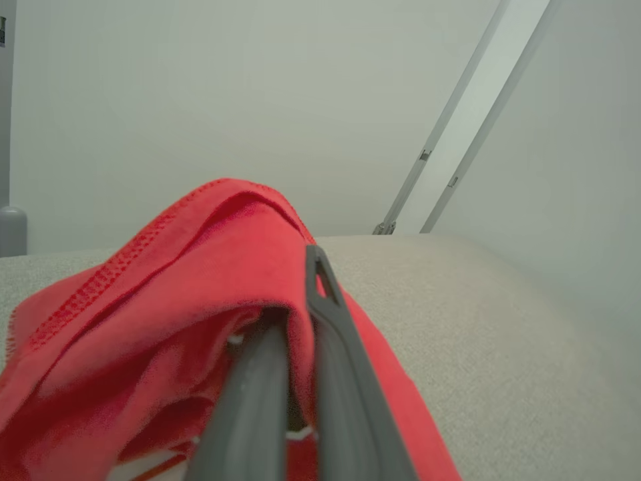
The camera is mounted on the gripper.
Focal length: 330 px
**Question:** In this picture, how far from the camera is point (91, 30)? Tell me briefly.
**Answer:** 0.408 m, roughly.

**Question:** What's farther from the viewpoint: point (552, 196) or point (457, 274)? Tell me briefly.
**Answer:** Point (552, 196) is farther.

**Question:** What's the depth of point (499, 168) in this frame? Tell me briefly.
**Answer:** Looks like 0.870 m.

